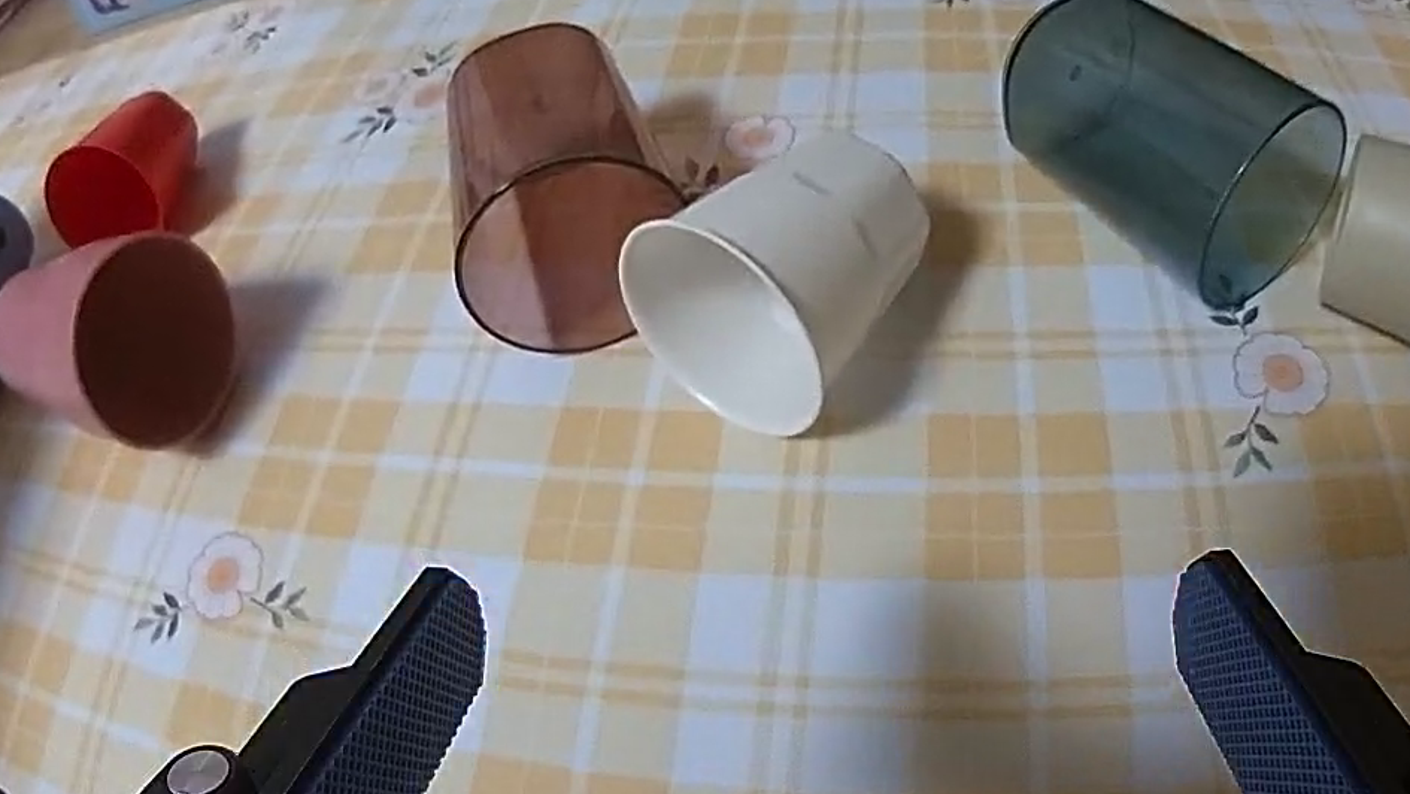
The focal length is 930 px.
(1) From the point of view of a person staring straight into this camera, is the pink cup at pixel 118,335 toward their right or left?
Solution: Right.
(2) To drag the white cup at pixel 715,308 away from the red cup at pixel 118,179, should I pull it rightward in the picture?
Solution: Yes.
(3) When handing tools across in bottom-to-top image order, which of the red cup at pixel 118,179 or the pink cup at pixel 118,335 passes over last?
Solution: The red cup.
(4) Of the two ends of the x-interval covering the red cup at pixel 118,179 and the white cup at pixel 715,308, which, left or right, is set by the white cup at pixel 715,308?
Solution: Right.
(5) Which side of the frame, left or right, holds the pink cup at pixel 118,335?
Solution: Left.
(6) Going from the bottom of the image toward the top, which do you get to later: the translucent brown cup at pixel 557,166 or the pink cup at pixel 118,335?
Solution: The translucent brown cup.
